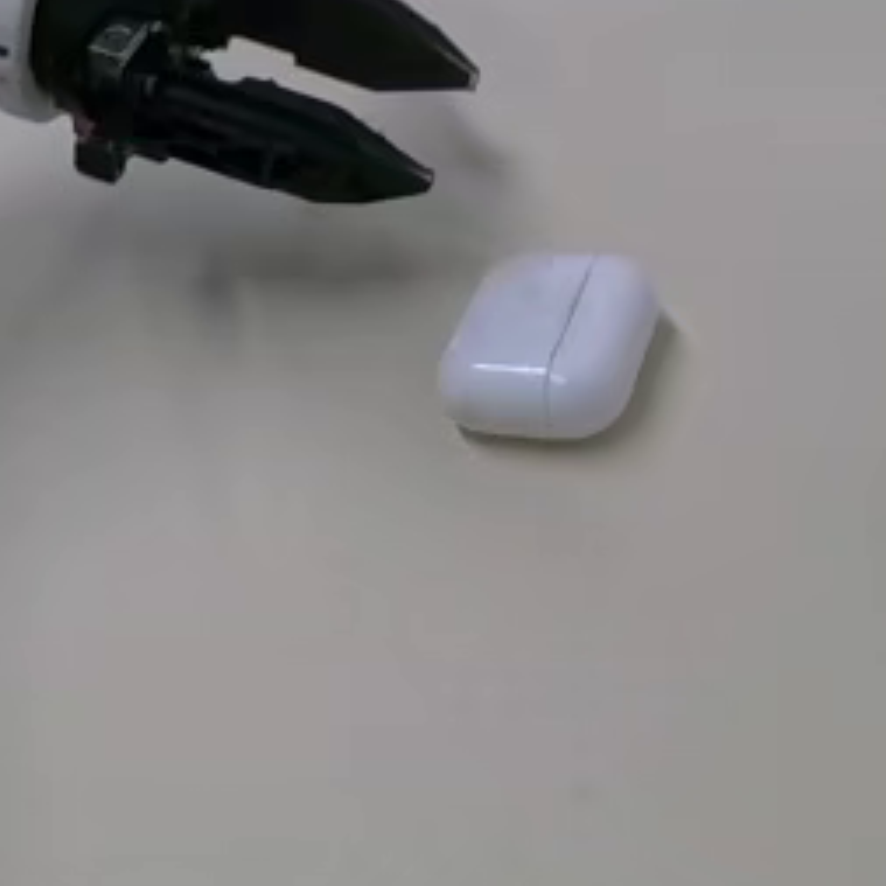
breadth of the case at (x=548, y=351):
4.6 cm
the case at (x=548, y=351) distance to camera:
30.9 cm
